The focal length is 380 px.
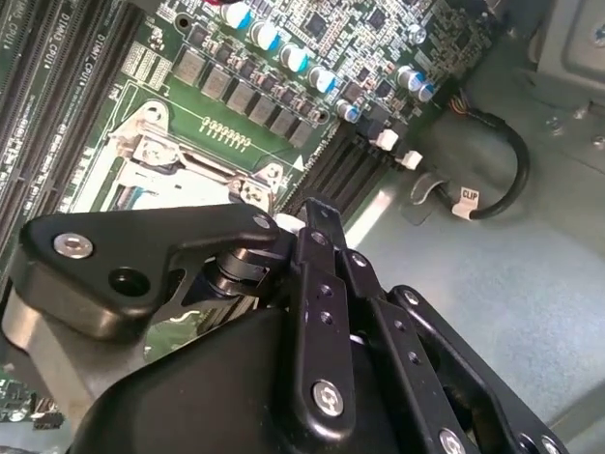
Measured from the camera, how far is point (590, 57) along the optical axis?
11.5 centimetres

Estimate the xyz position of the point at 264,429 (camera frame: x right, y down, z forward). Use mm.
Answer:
(-6, 33, 61)

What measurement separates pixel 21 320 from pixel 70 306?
0.011 metres

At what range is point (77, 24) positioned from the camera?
114 millimetres

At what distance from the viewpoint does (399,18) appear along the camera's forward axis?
15.4cm

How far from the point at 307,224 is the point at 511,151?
9.6 cm

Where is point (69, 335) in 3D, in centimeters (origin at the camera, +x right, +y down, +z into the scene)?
(-3.9, 1.8, 6.3)

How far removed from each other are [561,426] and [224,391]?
0.123 metres

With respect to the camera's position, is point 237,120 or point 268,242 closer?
point 268,242

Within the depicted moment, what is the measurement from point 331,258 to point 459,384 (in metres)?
0.047

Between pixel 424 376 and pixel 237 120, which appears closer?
pixel 424 376

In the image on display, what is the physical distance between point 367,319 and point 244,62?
0.333 ft

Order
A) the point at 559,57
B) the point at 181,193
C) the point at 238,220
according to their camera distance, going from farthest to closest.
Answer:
the point at 181,193 → the point at 559,57 → the point at 238,220

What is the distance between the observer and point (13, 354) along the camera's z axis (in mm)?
68

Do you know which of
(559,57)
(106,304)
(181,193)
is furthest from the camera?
(181,193)

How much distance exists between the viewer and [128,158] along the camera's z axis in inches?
5.51

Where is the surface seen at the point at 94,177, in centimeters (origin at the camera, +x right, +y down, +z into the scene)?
(-7.9, -1.9, 14.3)

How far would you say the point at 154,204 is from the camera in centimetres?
15.3

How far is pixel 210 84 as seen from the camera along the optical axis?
13.4 centimetres

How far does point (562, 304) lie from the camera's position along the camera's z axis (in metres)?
0.135

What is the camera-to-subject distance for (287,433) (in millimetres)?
61

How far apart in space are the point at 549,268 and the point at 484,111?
2.97 inches
